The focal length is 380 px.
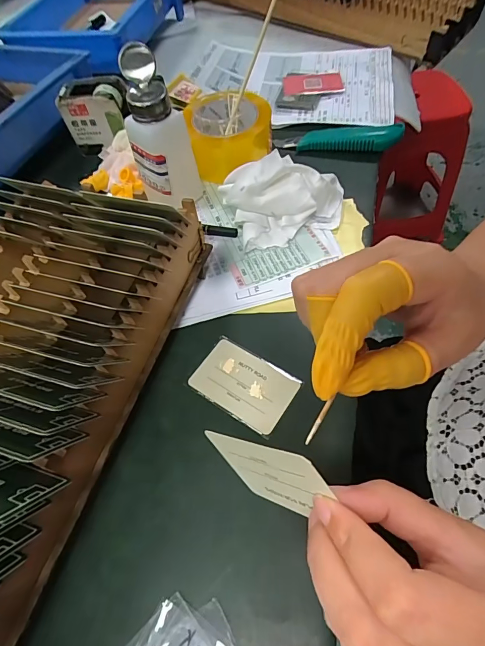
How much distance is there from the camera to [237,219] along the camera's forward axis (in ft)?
1.341

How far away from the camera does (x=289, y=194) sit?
39.5 centimetres

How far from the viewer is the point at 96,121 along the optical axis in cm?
48.0

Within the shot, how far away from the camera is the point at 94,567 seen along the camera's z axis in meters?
0.259

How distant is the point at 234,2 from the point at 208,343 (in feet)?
2.224

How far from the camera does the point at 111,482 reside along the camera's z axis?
286 mm

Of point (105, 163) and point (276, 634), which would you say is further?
point (105, 163)

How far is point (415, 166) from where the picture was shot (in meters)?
1.340

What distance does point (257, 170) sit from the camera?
0.382m

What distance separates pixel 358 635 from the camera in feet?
0.395

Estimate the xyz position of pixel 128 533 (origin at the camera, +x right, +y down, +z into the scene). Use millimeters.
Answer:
(-81, 150, 268)

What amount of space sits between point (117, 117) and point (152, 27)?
0.965 feet

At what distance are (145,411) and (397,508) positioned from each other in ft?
0.706

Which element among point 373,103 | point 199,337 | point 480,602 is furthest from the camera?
point 373,103

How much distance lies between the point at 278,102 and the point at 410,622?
58.6 cm

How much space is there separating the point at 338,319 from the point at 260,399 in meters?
0.172

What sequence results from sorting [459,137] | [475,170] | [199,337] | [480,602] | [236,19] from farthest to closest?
[475,170] → [459,137] → [236,19] → [199,337] → [480,602]

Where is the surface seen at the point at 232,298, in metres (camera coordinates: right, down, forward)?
(-0.010, -0.024, 0.373)

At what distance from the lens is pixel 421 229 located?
126.7 centimetres

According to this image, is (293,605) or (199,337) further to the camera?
(199,337)

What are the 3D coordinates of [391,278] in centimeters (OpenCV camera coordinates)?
(6.3, -1.9, 15.9)

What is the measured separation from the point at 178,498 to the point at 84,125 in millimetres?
463

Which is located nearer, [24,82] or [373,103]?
[373,103]
